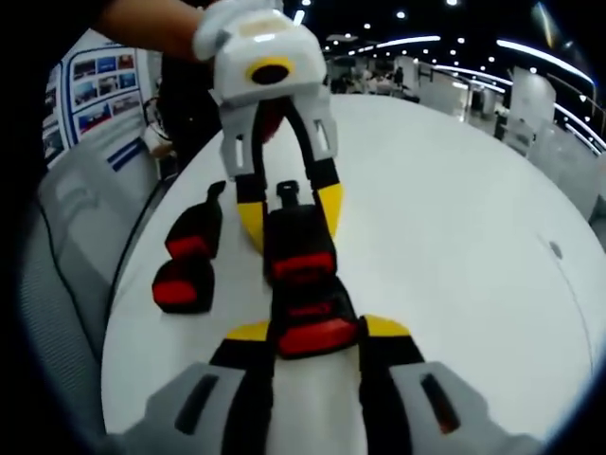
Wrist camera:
- The spot at pixel (350,64) vs the spot at pixel (342,126): is the first one nearer the camera?
= no
- Give me the range from the camera to the spot at pixel (377,120). [m] Just the number.
= 0.53
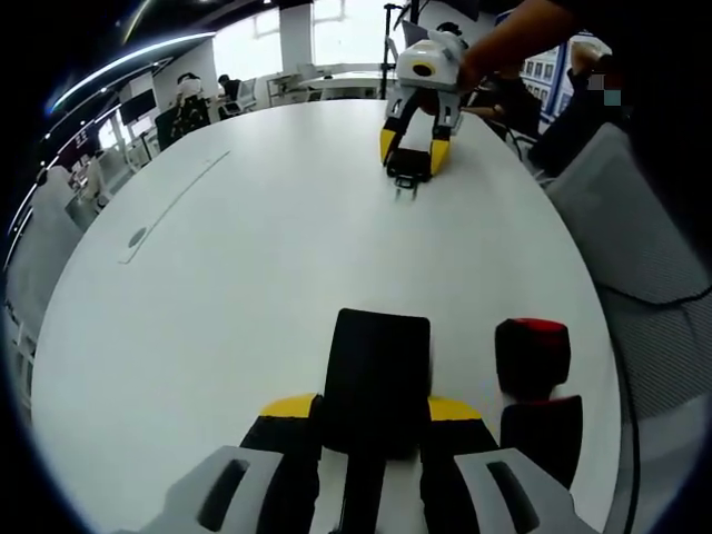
- The spot at pixel (285,328) vs the spot at pixel (352,190): is the first one nearer the camera?
= yes
- Give me the range from the camera to the spot at pixel (352,91). [m] Just the number.
= 1.96
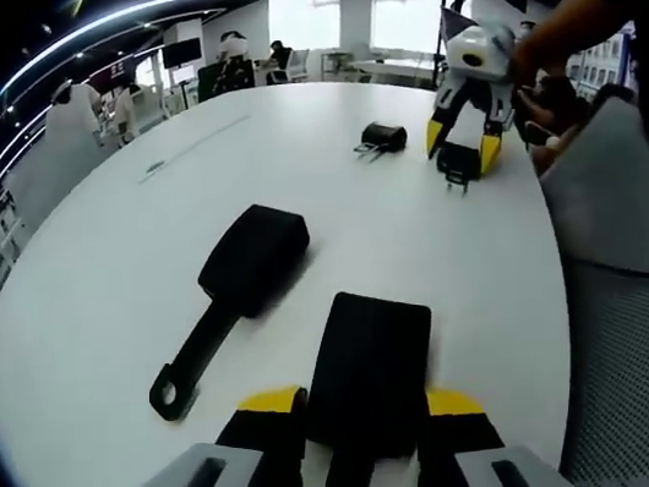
- The spot at pixel (300,72) vs the spot at pixel (208,404): is the first one nearer the camera?
= no
- Give me the range from the camera to the spot at pixel (261,186). [m] Just the number.
= 0.28
